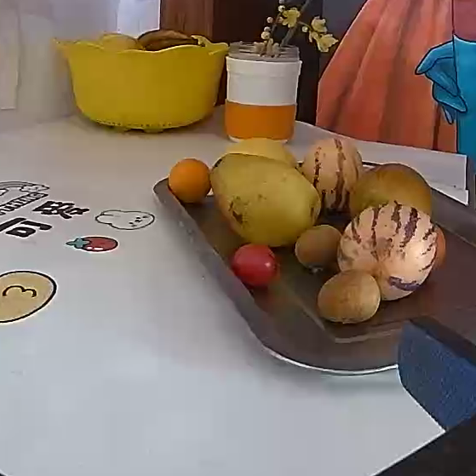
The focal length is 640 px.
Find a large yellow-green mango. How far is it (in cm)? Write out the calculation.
Pixel: (264, 199)
Edge pixels: (212, 192), (319, 211)
Size in pixels = √((319 - 212)² + (211 - 192)²) = 109 px
Actual size ≈ 6.7 cm
Distance = focal length · actual size / size in pixels = 640 · 6.7 / 109 = 39.3 cm
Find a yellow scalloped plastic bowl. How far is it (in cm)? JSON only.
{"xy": [139, 82], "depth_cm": 68.1}
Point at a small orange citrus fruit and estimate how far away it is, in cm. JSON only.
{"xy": [190, 180], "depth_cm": 47.5}
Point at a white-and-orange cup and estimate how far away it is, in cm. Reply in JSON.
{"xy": [262, 93], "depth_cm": 67.5}
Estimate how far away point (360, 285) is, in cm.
29.1
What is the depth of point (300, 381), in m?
0.252
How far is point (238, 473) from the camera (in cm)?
19.5
